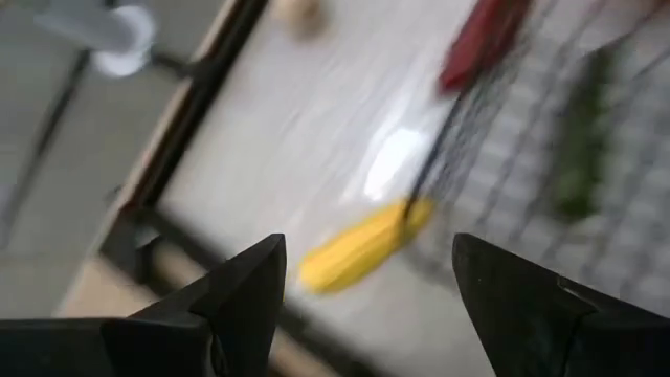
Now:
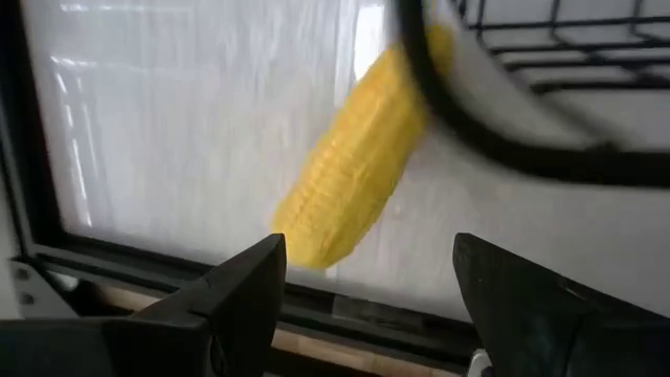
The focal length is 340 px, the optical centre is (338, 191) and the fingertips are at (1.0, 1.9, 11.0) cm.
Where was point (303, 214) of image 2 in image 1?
[326, 259]
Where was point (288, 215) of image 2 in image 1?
[315, 257]
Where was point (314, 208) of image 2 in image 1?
[333, 260]
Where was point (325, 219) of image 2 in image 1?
[335, 267]
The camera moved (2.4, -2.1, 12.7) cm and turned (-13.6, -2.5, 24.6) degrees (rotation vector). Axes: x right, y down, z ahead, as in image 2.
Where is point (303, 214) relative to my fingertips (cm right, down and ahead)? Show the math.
Same point in image 1: (326, 259)
Lens distortion: small
With the camera's turn undone = (326, 259) rotated by (13.6, 2.5, -24.6) degrees = (352, 176)
Parallax in x = 352 - 303 = 49 px
Pixels from centre = 352 - 338 = 14 px
Depth = (focal length * move right - pixels from centre * move ahead) / parallax = (340 * 2.4 - 14 * 12.7) / 49 = (816 - 177.8) / 49 = 638.2 / 49 = 13.0 cm
Right of the camera = (x - centre x) * depth / focal length = (303 - 338) * 13.0 / 340 = -1.3 cm
Down from the camera = (y - centre y) * depth / focal length = (214 - 191) * 13.0 / 340 = 0.9 cm
From the fingertips = (right, down, depth) - fingertips = (-1.3, 0.9, 13.0) - (1.0, 1.9, 11.0) = (-2.3, -1.0, 2.0) cm
Would closing now pinch that exact spot? no
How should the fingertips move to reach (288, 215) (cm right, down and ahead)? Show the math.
Same point in image 1: (315, 257)
Lens distortion: small
With the camera's turn undone = (315, 257) rotated by (13.6, 2.5, -24.6) degrees = (342, 178)
Parallax in x = 342 - 288 = 54 px
Pixels from centre = 342 - 338 = 4 px
Depth = (focal length * move right - pixels from centre * move ahead) / parallax = (340 * 2.4 - 4 * 12.7) / 54 = (816 - 50.8) / 54 = 765.2 / 54 = 14.2 cm
Right of the camera = (x - centre x) * depth / focal length = (288 - 338) * 14.2 / 340 = -2.1 cm
Down from the camera = (y - centre y) * depth / focal length = (215 - 191) * 14.2 / 340 = 1.0 cm
From the fingertips = (right, down, depth) - fingertips = (-2.1, 1.0, 14.2) - (1.0, 1.9, 11.0) = (-3.1, -0.9, 3.2) cm
Would closing now pinch that exact spot? no
